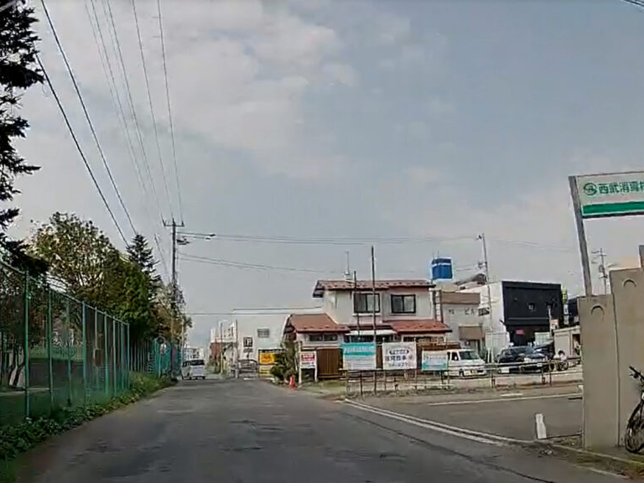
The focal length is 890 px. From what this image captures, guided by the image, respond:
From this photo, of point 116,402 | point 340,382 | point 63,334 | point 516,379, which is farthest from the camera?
point 340,382

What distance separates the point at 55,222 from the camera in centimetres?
4590

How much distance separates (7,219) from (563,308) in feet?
214

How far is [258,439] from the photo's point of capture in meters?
15.9

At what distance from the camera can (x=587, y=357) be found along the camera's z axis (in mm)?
13472

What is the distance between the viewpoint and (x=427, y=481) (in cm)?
1055

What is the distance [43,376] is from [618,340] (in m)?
10.7

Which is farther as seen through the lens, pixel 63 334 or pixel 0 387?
pixel 63 334

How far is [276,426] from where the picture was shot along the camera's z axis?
19.2 metres

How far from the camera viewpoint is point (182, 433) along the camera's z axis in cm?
1749

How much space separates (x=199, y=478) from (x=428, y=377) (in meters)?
33.9

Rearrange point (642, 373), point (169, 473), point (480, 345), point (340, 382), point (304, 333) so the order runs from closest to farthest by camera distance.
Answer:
point (169, 473)
point (642, 373)
point (340, 382)
point (304, 333)
point (480, 345)

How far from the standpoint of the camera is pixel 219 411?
82.5ft

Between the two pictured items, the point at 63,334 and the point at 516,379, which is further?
the point at 516,379

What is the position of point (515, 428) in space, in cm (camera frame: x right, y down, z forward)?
(384, 372, 1777)

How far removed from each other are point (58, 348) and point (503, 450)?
392 inches

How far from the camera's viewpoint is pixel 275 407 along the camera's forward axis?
27728mm

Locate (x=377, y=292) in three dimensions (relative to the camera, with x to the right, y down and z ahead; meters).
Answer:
(4.15, 3.78, 66.58)

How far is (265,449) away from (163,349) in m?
50.2

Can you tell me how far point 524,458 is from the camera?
13.0m

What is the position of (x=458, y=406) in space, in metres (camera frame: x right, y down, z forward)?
(3.99, 4.83, 26.21)

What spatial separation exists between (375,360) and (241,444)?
2505 cm
